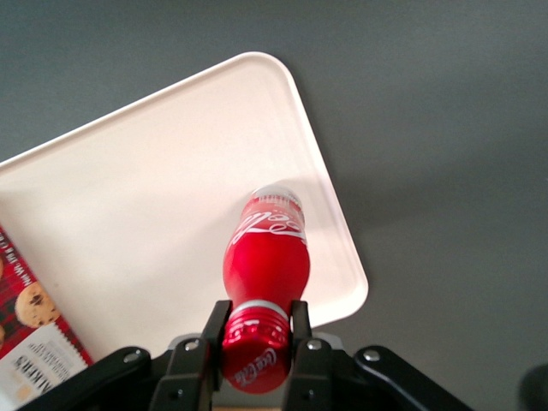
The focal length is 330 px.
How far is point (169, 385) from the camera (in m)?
0.083
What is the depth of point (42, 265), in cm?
32.8
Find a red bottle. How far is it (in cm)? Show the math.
Location: (267, 258)
Edges: (224, 286), (302, 296)
Span in pixels = √((302 - 224)² + (296 - 286)²) = 79 px
Physical span ≈ 4.0 cm
Depth = focal length × physical span / span in pixels = 330 × 4.0 / 79 = 16.7 cm
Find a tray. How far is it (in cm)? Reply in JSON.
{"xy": [128, 205], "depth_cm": 31.2}
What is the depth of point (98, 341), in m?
0.351
